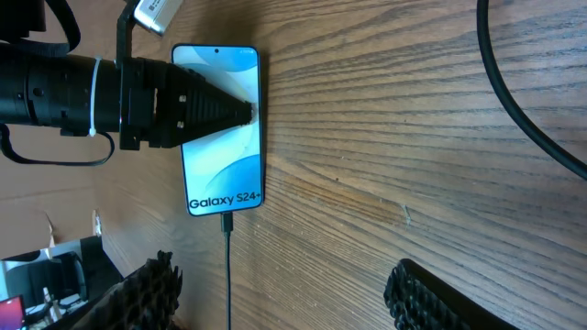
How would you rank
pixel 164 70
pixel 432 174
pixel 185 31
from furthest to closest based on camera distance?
1. pixel 185 31
2. pixel 164 70
3. pixel 432 174

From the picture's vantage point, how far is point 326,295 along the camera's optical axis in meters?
0.272

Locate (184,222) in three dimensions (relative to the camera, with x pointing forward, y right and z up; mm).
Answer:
(459, -164, -91)

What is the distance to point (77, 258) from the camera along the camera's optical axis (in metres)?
3.089

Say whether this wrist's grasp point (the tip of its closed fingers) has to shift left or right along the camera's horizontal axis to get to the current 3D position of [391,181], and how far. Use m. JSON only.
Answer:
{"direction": "right", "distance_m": 0.072}

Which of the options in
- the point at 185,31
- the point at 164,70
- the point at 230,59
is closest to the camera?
the point at 164,70

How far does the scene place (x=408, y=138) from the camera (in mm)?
201

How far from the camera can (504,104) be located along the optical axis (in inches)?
6.31

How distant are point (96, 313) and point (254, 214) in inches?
10.74

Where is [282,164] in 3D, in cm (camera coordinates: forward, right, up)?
(28.9, -0.9, -0.1)

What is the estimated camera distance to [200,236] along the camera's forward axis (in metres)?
0.430

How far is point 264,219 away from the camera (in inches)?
12.57

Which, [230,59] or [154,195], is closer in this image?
[230,59]

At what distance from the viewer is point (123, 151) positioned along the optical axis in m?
0.625

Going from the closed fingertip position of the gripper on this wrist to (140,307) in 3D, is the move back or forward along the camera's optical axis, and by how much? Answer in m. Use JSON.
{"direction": "back", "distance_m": 0.026}

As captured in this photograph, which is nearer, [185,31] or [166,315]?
[166,315]

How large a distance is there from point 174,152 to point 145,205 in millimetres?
189

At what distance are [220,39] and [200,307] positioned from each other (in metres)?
0.388

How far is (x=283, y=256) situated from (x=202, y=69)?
195 millimetres

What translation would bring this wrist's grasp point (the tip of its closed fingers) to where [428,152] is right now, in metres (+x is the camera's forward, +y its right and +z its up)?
(0.098, 0.090, 0.042)

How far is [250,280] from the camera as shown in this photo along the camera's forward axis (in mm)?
353

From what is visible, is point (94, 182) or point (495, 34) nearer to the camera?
point (495, 34)

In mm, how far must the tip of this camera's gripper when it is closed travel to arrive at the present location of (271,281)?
252

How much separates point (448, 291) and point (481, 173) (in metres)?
0.130

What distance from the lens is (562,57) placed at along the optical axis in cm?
14.4

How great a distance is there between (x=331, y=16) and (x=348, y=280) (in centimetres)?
21.5

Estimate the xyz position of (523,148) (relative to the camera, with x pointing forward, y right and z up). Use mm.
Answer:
(159, 125, 8)
